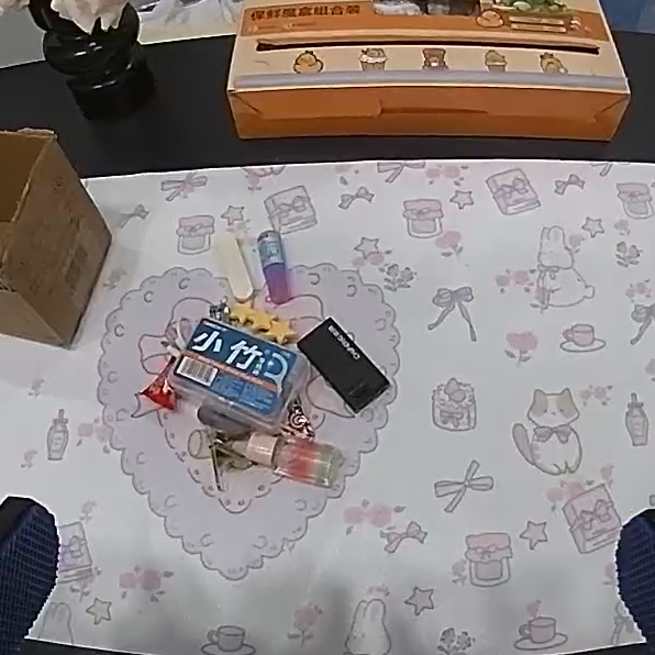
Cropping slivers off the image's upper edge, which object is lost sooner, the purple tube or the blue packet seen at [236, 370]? the purple tube
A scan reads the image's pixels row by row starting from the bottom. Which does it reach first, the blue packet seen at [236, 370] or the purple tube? the blue packet
